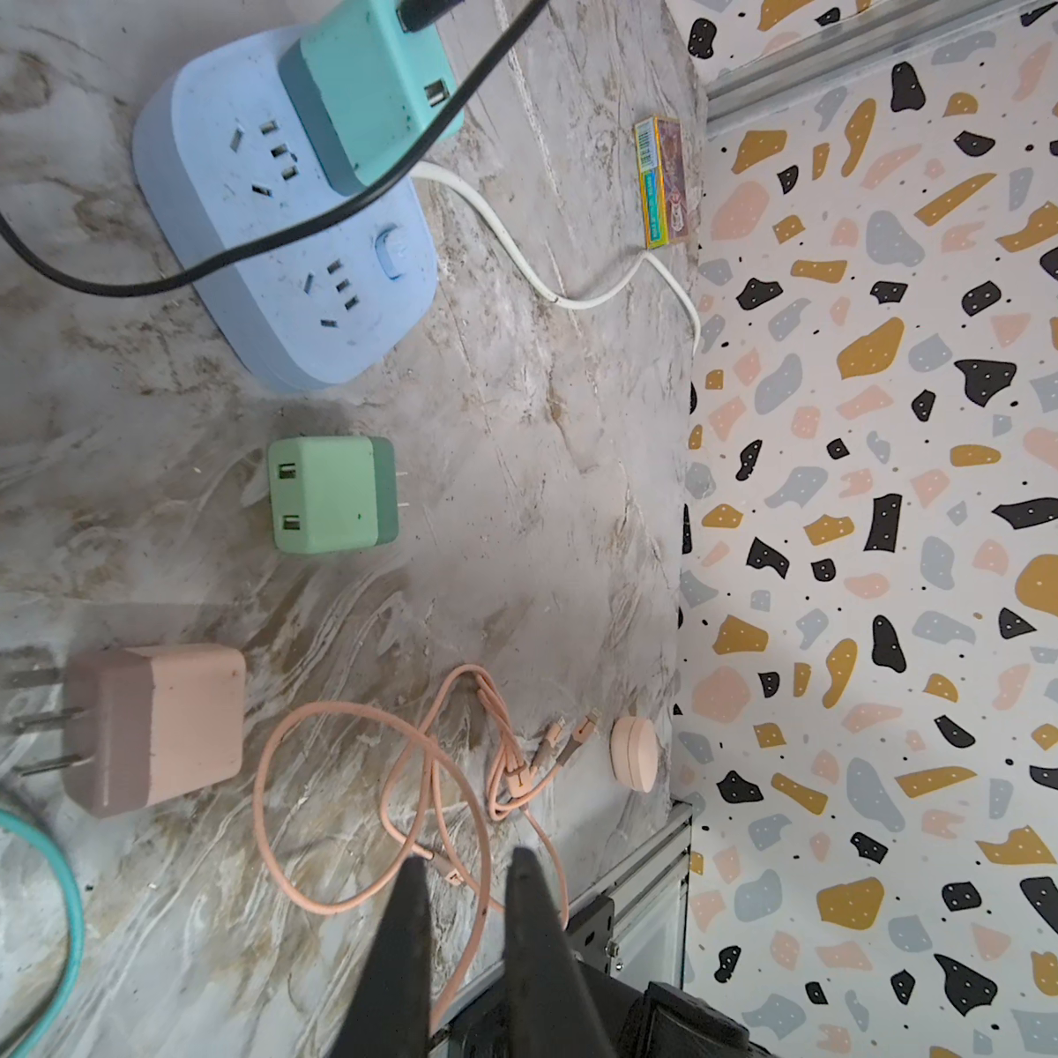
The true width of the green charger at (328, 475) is 48 millimetres.
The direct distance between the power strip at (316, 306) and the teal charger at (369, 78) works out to 64 millimetres.
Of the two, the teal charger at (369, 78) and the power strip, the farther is the power strip.
